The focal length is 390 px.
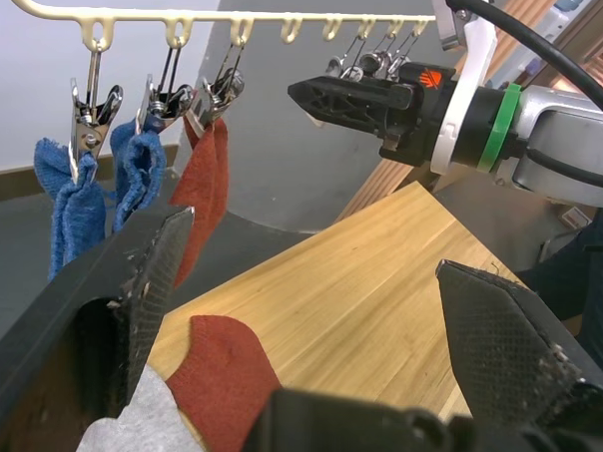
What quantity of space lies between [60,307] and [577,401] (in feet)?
0.274

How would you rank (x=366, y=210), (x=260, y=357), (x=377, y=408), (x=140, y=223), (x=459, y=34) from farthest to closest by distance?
(x=366, y=210) > (x=260, y=357) > (x=459, y=34) > (x=140, y=223) > (x=377, y=408)

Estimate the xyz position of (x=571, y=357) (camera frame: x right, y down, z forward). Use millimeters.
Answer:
(45, 22, 67)

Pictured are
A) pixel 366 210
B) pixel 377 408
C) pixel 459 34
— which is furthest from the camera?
pixel 366 210

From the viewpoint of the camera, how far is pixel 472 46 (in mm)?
221

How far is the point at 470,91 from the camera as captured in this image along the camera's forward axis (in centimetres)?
22.9

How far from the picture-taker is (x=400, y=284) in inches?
19.73

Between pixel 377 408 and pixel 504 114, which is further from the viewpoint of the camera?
pixel 504 114

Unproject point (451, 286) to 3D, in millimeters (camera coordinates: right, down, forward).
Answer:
(39, 16, 105)

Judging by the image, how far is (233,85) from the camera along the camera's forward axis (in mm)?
208

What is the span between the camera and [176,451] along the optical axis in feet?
0.978

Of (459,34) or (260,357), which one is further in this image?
(260,357)

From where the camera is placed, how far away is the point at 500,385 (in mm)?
78

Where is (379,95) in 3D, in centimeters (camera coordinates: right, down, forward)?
(4.7, -7.9, 23.9)

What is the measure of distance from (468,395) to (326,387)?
1.027 ft

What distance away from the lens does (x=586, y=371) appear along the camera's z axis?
65 millimetres

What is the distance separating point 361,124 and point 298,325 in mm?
240

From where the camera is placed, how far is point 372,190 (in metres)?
0.658

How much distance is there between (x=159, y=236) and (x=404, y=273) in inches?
18.51

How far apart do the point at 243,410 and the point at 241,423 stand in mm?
11

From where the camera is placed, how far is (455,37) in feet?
0.737

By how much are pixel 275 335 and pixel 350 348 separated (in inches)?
3.27

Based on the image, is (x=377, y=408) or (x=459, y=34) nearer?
(x=377, y=408)
